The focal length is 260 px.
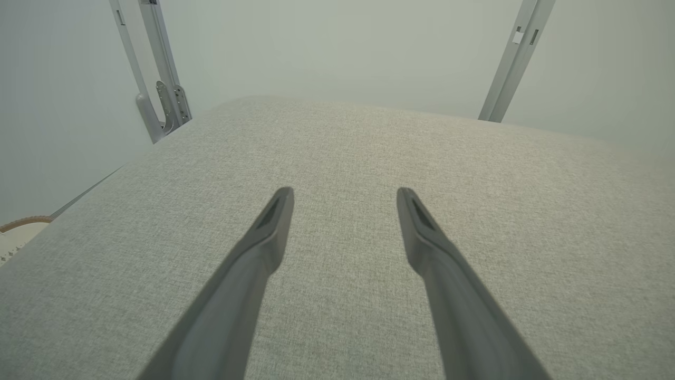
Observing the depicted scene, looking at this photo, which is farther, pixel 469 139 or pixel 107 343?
pixel 469 139

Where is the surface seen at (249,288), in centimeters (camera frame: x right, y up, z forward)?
(-2.4, -2.9, 7.1)

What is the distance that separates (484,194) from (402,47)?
0.50 metres

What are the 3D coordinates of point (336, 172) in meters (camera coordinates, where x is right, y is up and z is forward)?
(0.000, 0.011, 0.277)

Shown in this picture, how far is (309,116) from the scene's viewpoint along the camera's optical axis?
15.07 inches

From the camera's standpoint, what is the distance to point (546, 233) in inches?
8.88

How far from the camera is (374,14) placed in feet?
1.92

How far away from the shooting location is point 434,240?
0.08m

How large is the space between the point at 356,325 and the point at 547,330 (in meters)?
0.13

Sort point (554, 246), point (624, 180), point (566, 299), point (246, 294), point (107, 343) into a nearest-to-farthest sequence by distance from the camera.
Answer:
1. point (246, 294)
2. point (107, 343)
3. point (566, 299)
4. point (554, 246)
5. point (624, 180)

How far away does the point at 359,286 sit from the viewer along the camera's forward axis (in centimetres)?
18.4

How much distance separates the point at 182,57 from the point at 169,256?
75.1cm

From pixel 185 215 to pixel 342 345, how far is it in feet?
0.55

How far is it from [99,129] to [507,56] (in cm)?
100.3

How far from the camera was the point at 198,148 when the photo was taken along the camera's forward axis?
0.31m

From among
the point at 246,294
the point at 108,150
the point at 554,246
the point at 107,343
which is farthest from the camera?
the point at 108,150

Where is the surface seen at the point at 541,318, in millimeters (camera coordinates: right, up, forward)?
(141, -93, 171)

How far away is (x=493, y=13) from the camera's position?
1.807ft

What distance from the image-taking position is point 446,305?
0.07m

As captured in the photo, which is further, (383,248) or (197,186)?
(197,186)

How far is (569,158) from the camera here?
329 millimetres

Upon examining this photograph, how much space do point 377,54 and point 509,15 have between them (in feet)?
0.98

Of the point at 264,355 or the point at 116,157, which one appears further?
the point at 116,157
